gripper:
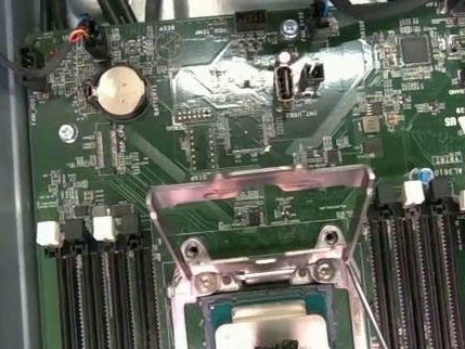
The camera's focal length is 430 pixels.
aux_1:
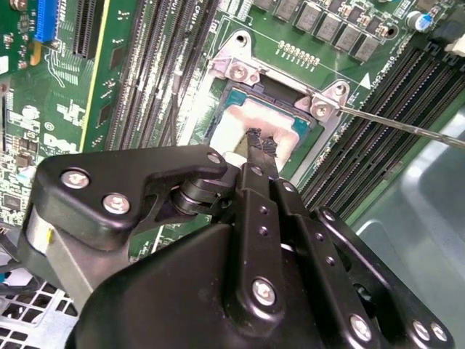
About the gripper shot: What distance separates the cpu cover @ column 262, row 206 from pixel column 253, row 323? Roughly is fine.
5 centimeters.
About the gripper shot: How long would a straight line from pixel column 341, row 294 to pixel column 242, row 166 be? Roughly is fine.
6 centimeters.
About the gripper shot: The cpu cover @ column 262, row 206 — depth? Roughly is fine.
17 centimeters.
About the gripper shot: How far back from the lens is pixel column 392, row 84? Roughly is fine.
18 centimeters.
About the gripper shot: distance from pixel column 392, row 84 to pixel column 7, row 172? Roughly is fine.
16 centimeters.
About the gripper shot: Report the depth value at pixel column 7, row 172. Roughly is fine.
17 centimeters.
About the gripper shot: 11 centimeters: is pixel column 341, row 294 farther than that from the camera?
Yes.
